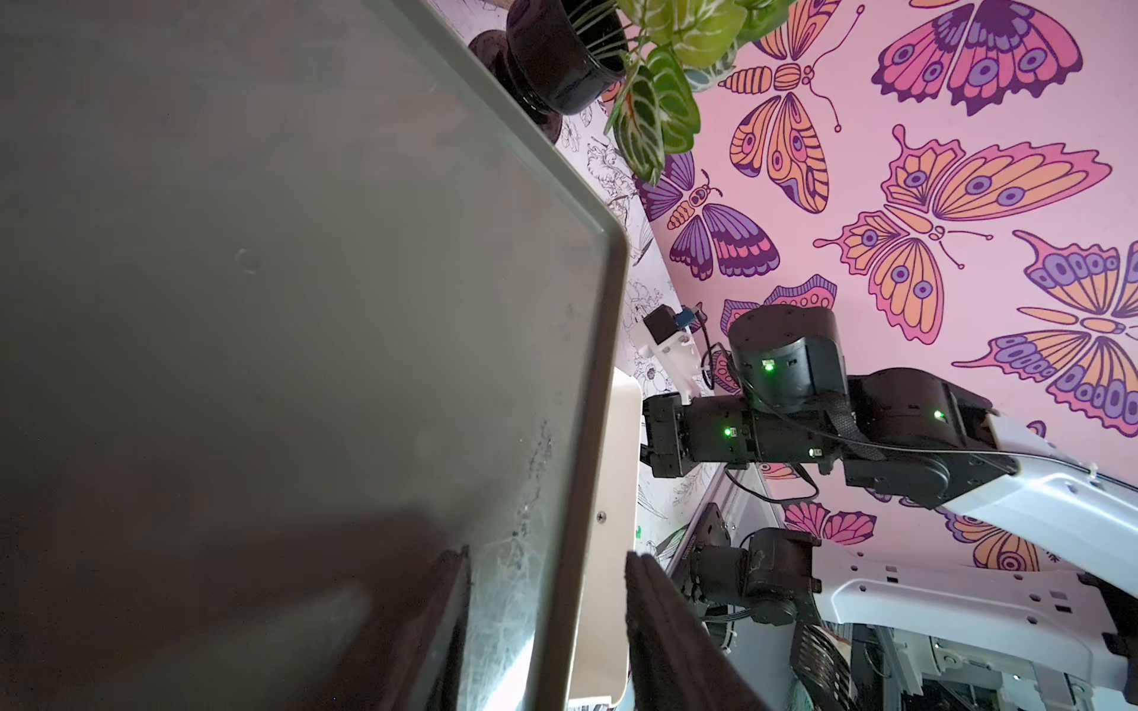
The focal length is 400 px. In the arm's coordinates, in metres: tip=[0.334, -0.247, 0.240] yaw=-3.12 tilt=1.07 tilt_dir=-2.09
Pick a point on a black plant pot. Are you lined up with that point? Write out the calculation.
Black plant pot: at (539, 60)
Where the gripper would land if lowered straight down: (498, 566)
Offset right in the image ≈ 0.061 m
Offset up in the image ≈ 0.312 m
Image right, in the arm's axes = (cos(yaw), sin(yaw)) = (cos(-3.12), sin(-3.12)) = (-1.000, -0.022)
Image up, in the arm's axes = (-sin(yaw), cos(yaw)) = (0.022, -1.000)
Move = offset right · image right + offset up · image up = 0.061 · (-1.000, -0.022) + 0.312 · (0.022, -1.000) = (-0.054, -0.313) m
Target = tip + move = (0.334, -0.247) + (-0.054, -0.313) = (0.280, -0.560) m
Distance to move = √((-0.054)² + (-0.313)²) = 0.318 m
Lined up (within 0.02 m)? 0.318 ≥ 0.02, so no
